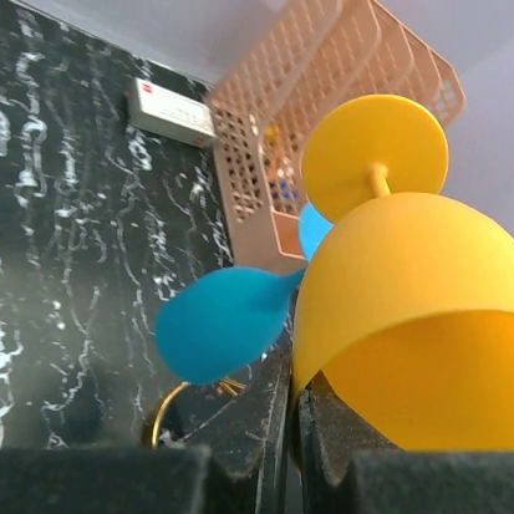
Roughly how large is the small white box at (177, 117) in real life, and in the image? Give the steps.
True size ≈ 12.1 cm
Edge pixels: (127, 97), (213, 133)
Apparent size = √((213 − 127)² + (133 − 97)²) = 93 px
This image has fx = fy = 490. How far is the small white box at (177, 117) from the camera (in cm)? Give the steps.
Depth = focal length × true size / apparent size = 490 × 12.1 / 93 = 63.8 cm
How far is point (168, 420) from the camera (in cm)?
50.2
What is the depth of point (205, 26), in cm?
71.5
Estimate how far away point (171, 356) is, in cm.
37.3
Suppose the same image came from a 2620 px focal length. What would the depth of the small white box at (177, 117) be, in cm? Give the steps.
Depth = focal length × true size / apparent size = 2620 × 12.1 / 93 = 340.9 cm
